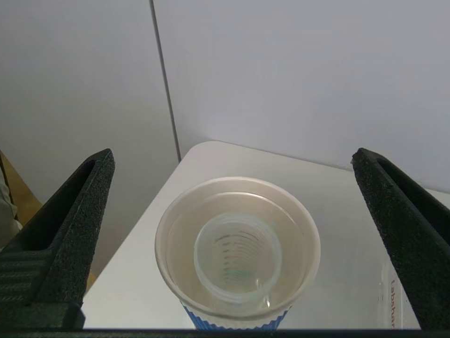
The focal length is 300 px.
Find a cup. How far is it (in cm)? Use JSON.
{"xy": [237, 251], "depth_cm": 15.9}
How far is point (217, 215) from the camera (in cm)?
17.9
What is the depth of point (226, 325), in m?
0.134
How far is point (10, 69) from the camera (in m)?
0.444
